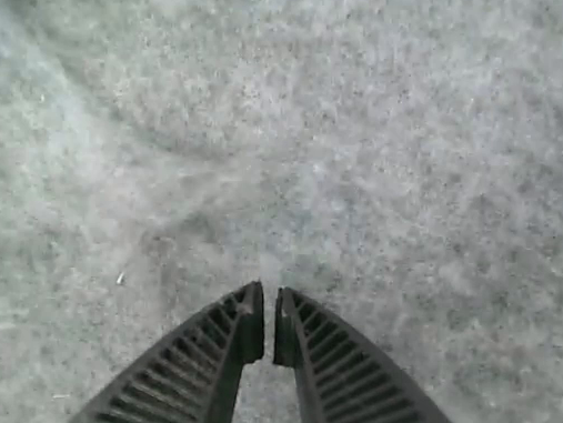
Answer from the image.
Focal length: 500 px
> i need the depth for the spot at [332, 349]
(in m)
0.105 m.
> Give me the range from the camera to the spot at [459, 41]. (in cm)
14.8 cm.
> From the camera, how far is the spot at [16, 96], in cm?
15.5 cm.
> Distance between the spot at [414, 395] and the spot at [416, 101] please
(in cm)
8.9 cm.
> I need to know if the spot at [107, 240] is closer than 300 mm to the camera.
Yes.
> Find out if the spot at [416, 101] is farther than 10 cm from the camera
Yes.
